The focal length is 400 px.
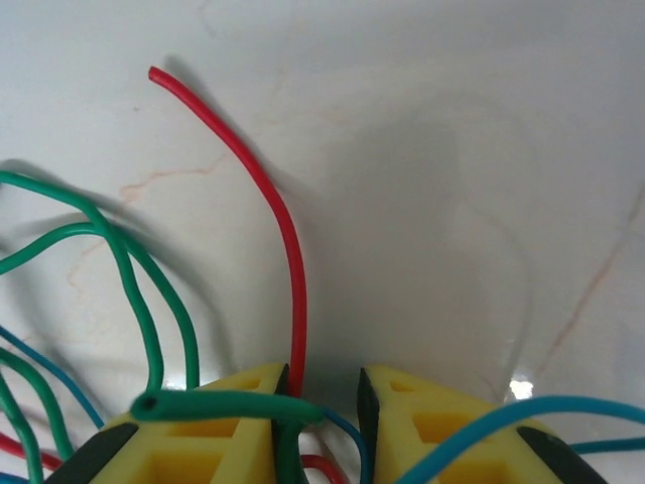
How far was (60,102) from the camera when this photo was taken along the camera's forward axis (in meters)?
0.092

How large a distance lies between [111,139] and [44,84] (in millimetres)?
20

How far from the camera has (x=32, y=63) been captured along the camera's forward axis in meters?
0.091

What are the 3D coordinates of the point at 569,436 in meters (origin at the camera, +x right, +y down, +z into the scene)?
(0.055, 0.043, 0.087)

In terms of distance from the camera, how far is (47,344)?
0.105 metres

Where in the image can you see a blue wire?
(484, 418)

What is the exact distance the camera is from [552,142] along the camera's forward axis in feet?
0.253

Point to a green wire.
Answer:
(142,309)

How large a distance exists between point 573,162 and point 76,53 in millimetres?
109

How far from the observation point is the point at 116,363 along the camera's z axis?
4.03 inches

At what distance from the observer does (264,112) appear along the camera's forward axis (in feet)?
0.278

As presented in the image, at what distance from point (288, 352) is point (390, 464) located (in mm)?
38

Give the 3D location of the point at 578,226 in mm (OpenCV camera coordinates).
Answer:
(52, -3, 79)

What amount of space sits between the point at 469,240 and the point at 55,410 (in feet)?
0.373

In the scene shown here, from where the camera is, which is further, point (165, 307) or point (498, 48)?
point (165, 307)

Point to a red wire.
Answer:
(282, 222)

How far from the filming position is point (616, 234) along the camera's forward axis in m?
0.078

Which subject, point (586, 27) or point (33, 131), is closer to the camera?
point (586, 27)

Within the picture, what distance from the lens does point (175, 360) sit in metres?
0.099
